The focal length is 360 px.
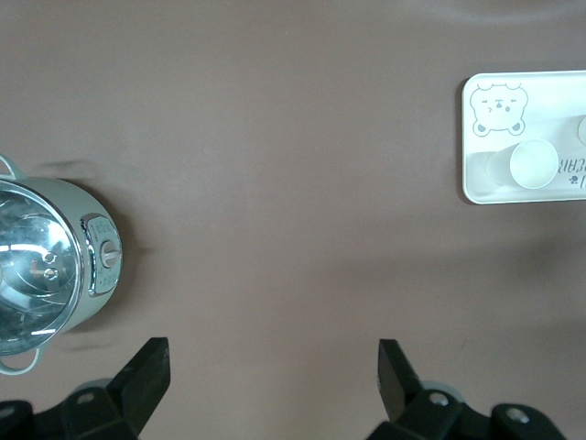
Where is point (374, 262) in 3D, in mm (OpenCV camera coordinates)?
(140, 68, 627)

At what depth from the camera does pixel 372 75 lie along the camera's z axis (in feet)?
1.97

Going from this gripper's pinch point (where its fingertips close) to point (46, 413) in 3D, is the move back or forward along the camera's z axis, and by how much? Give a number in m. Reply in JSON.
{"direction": "back", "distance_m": 0.058}

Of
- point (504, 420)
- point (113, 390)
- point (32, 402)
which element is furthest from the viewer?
point (32, 402)

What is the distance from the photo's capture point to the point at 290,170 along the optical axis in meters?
0.61

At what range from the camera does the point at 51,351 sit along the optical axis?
619mm

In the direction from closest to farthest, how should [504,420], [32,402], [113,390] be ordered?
[504,420] → [113,390] → [32,402]

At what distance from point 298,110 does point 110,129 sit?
31.6 cm

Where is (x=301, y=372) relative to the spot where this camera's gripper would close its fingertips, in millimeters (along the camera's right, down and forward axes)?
(21, 206, 476)

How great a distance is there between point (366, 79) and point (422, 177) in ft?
0.63

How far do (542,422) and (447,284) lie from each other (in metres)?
0.58

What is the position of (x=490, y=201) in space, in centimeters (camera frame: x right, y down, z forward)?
(34.0, -4.0, 61.8)

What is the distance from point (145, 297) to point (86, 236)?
0.568 feet

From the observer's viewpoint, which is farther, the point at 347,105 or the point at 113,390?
the point at 347,105

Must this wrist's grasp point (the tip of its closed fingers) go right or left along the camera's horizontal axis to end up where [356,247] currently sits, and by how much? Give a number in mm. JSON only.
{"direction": "right", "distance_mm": 117}

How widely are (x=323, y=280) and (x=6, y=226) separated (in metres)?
0.51

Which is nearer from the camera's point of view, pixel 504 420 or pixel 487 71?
pixel 504 420

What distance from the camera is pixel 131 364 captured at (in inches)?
4.96

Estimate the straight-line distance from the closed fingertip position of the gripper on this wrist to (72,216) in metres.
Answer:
0.44

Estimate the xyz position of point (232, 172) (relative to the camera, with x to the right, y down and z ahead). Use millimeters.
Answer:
(-108, -87, 604)

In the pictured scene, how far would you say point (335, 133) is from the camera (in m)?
0.60

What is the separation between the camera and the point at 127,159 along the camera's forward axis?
59.6 centimetres

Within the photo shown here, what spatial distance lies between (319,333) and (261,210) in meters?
0.24

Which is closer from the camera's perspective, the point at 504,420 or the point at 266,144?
the point at 504,420

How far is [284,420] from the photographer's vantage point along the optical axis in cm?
64.7

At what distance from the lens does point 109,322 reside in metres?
0.62

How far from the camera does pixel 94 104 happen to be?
0.59 meters
